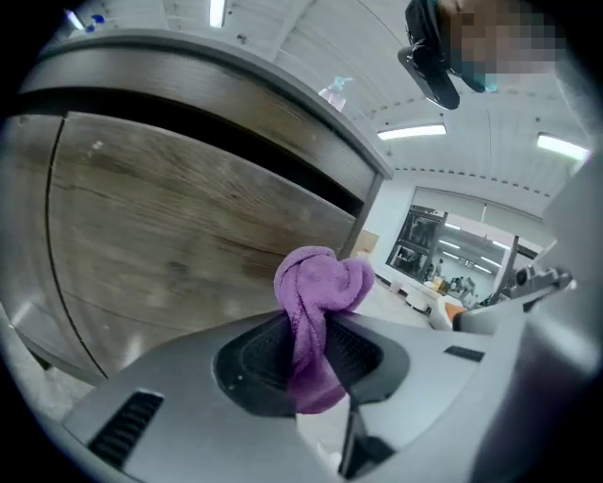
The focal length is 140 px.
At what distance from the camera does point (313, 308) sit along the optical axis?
8.7 centimetres

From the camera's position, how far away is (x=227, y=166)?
0.100m

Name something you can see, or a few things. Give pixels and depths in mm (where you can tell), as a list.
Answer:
- cabinet door [187, 218]: 98 mm
- cloth [318, 282]: 92 mm
- spray bottle [338, 91]

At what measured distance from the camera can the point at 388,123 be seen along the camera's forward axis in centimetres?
187.2

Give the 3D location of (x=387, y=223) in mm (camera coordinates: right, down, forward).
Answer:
(2213, -440, 3427)

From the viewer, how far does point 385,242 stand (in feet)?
11.070

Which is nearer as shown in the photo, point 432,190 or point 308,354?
point 308,354

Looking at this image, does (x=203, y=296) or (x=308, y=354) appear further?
(x=203, y=296)

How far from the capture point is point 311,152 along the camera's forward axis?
0.126m

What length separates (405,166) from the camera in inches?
115.75

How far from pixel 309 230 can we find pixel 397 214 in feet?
13.025

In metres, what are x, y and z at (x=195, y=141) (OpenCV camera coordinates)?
(-0.084, -0.076, 0.082)

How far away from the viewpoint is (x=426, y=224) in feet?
9.072

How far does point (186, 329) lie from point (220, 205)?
0.500ft

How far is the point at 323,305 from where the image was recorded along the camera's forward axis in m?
0.087

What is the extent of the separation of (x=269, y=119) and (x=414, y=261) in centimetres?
387.5

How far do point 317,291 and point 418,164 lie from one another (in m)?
4.095

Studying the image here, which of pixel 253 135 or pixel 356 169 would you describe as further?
pixel 356 169
